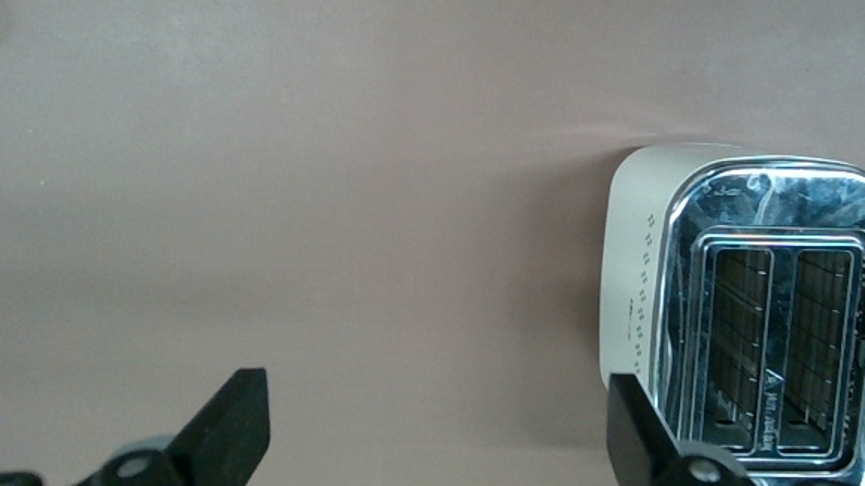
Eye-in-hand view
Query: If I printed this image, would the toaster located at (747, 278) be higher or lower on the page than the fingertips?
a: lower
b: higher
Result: b
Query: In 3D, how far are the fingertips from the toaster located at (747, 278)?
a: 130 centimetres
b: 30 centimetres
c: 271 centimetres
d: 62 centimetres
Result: b
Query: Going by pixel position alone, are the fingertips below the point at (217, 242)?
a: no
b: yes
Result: b
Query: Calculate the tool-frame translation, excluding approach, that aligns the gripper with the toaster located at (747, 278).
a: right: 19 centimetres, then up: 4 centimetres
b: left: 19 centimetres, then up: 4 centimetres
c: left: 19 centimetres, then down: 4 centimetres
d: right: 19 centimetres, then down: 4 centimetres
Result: d
